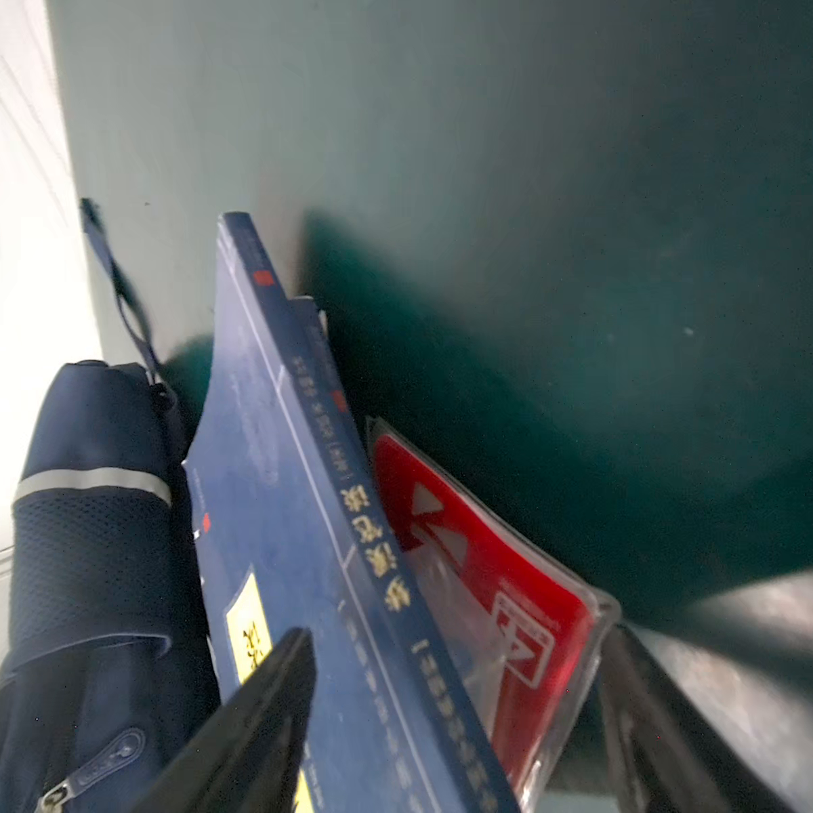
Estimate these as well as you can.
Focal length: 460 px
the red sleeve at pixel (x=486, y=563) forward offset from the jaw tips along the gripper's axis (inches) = 1
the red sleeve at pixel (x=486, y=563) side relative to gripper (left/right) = right
